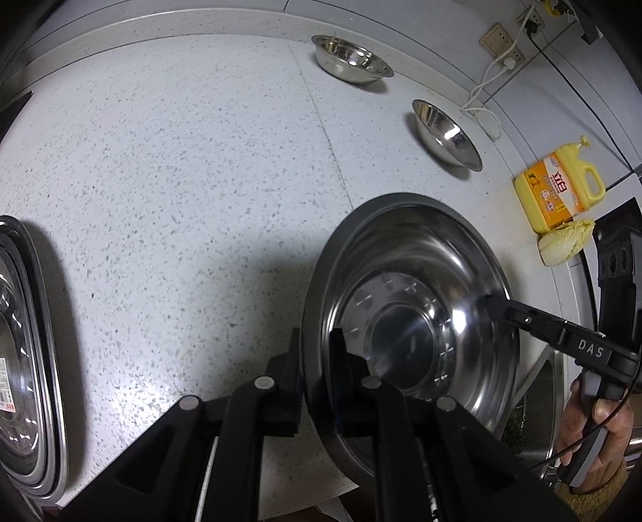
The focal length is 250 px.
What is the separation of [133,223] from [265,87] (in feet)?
0.56

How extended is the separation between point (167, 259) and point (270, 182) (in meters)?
0.08

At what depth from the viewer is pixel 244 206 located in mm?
135

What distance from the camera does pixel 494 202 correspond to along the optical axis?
11.49 inches

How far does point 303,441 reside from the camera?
0.10m

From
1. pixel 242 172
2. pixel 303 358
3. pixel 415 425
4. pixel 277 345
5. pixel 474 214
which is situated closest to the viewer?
pixel 415 425

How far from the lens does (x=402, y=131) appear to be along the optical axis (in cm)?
23.9

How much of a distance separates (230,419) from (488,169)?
0.49 meters

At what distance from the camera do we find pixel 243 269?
12.3 centimetres

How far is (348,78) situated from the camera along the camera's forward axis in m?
0.24

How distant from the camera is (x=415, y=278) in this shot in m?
0.16

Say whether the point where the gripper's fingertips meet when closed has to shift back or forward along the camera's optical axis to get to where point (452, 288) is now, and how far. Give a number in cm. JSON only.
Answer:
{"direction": "forward", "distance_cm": 2.8}

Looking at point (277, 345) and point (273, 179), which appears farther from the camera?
point (273, 179)

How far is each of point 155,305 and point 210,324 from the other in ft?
0.10

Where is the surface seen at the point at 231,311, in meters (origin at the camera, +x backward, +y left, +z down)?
(-0.114, 0.042, 0.020)

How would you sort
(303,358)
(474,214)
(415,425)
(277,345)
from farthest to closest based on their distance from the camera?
1. (474,214)
2. (277,345)
3. (303,358)
4. (415,425)

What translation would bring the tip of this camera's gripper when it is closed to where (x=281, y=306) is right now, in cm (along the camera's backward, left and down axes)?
(0.5, 1.9, -1.6)

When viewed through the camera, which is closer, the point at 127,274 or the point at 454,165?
the point at 127,274

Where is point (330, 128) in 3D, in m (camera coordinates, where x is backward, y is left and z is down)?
(-0.189, -0.011, -0.123)

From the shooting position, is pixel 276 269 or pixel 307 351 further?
pixel 276 269

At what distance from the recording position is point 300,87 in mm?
199

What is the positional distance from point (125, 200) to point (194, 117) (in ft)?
0.28

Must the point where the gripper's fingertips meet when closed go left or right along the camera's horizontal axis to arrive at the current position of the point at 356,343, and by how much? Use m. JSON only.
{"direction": "right", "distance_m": 0.022}

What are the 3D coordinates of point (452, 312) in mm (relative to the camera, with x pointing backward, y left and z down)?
(-160, -98, 31)

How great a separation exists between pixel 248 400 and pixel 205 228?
0.09 m

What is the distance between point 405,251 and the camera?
0.15m

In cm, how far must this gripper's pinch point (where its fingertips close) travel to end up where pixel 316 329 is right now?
4.2
